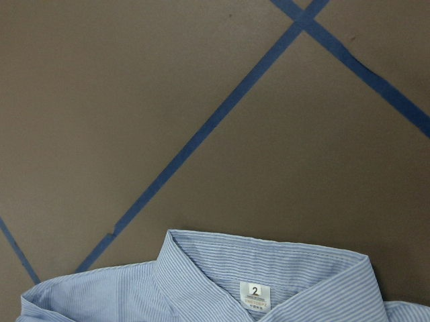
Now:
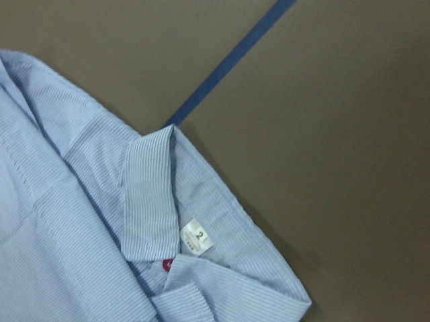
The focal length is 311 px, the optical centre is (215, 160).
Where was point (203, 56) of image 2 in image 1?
[177, 133]
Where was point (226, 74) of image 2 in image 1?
[196, 149]
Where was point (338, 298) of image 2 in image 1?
out of view
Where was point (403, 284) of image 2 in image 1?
out of view
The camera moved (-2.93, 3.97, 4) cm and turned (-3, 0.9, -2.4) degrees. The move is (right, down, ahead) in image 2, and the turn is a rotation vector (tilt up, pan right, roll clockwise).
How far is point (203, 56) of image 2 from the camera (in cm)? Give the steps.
Same point in image 1: (177, 133)
Lens distortion: small
Corrected for the turn = (177, 133) rotated by (3, -0.9, 2.4) degrees = (173, 115)
Shift in y = 115 - 56 = 59 px
Pixels from centre = 115 - 160 = -45 px
Depth = (focal length · move down - pixels from centre · move ahead) / shift = (311 · 3.97 - (-45) · 4) / 59 = (1234.67 - (-180)) / 59 = 1414.67 / 59 = 24.0 cm
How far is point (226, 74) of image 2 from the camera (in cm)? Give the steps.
Same point in image 1: (196, 149)
Lens distortion: small
Corrected for the turn = (196, 149) rotated by (3, -0.9, 2.4) degrees = (192, 132)
Shift in y = 132 - 74 = 58 px
Pixels from centre = 132 - 160 = -28 px
Depth = (focal length · move down - pixels from centre · move ahead) / shift = (311 · 3.97 - (-28) · 4) / 58 = (1234.67 - (-112)) / 58 = 1346.67 / 58 = 23.2 cm
